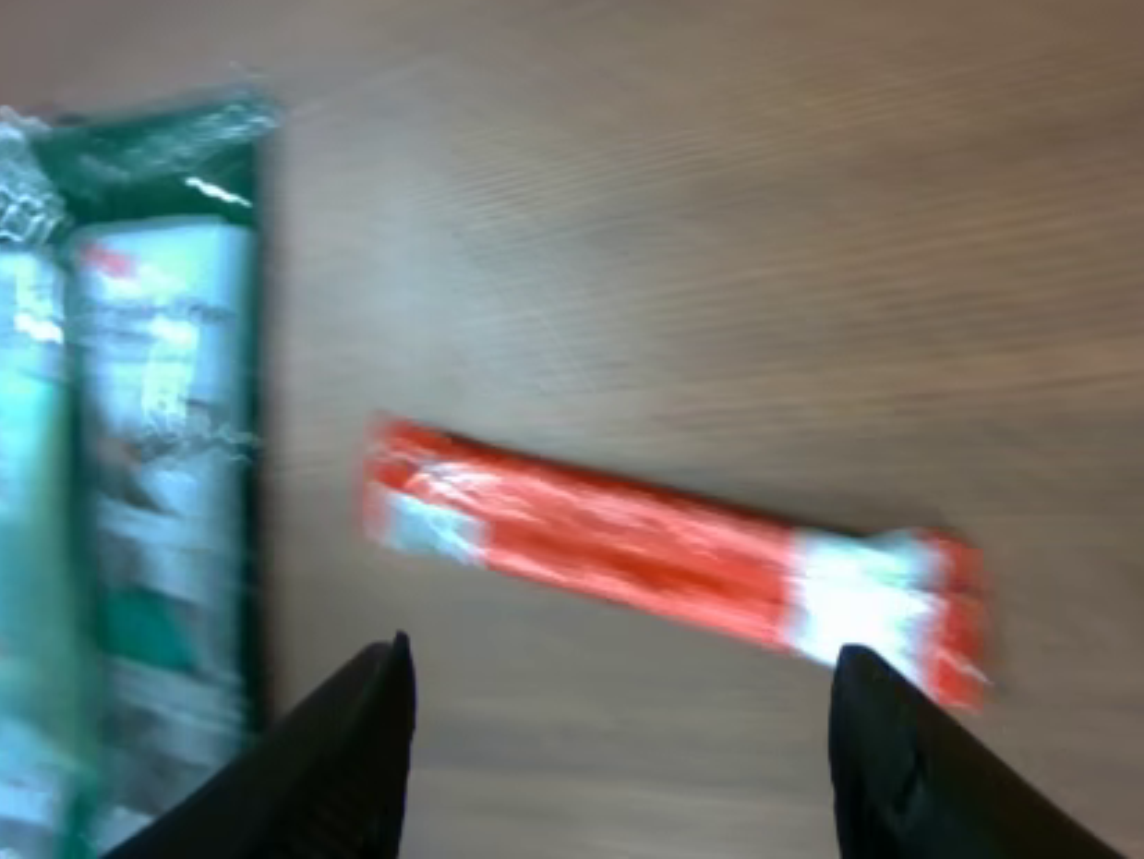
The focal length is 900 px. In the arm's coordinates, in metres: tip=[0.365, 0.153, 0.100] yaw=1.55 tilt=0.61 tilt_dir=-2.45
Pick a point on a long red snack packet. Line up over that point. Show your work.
Long red snack packet: pixel (804, 591)
Going straight down, the gripper lands at: (823, 534)
Gap right in the image ≈ -0.004 m
Gap up in the image ≈ -0.012 m
Image right, in the arm's axes = (cos(yaw), sin(yaw)) = (cos(1.55), sin(1.55)) = (0.021, 1.000)
Image up, in the arm's axes = (-sin(yaw), cos(yaw)) = (-1.000, 0.021)
Move = gap right × image right + gap up × image up = -0.004 × (0.021, 1.000) + (-0.012) × (-1.000, 0.021) = (0.012, -0.004) m
New position = tip + move = (0.365, 0.153) + (0.012, -0.004) = (0.377, 0.149) m
Distance to move = √(0.012² + (-0.004)²) = 0.013 m
Already lined up (within 0.02 m)? 0.013 < 0.02, so yes
